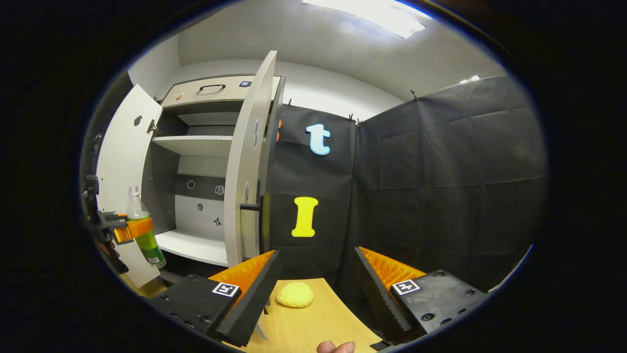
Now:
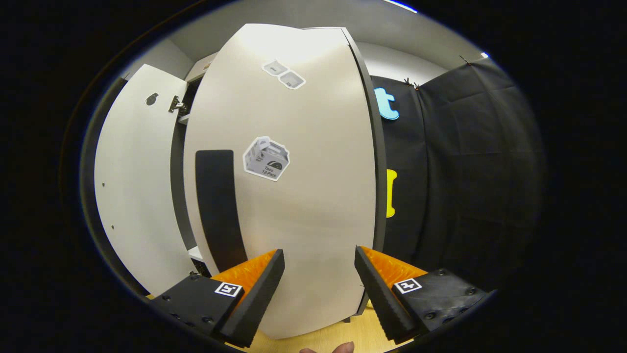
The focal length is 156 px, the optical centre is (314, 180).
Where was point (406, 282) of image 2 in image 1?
on the gripper
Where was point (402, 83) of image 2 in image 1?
[345, 118]
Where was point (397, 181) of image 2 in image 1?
[318, 207]
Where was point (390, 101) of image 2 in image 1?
[325, 137]
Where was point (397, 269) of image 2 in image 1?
on the gripper
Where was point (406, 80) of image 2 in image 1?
[350, 116]
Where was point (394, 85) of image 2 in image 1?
[335, 120]
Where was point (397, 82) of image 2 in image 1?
[339, 117]
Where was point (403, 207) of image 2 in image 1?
[323, 230]
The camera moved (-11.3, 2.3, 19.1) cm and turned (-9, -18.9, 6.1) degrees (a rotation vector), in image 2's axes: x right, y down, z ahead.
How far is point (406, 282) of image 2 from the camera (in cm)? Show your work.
Match in image 1: it moves with the camera, so can't triangulate
Depth ≈ 6.6 cm
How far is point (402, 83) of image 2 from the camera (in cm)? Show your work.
Match in image 1: (345, 118)
Lens distortion: too large to triangulate
Depth ≈ 93.0 cm
